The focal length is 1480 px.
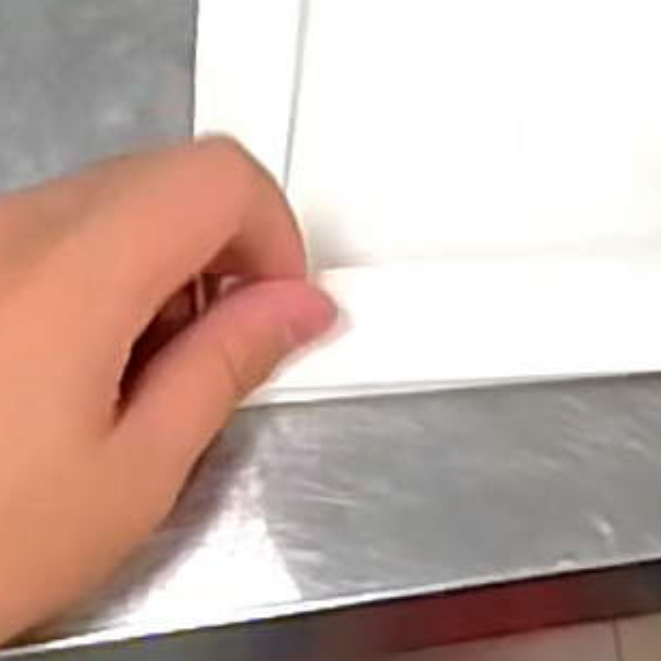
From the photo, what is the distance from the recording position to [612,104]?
1.250ft

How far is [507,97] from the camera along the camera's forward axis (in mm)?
386

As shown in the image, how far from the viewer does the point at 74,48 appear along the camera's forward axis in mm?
400

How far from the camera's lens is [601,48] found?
38.8 centimetres

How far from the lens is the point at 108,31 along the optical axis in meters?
0.400

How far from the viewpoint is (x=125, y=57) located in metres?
0.397

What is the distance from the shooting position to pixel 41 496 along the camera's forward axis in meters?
0.297

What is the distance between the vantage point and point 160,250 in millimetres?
297
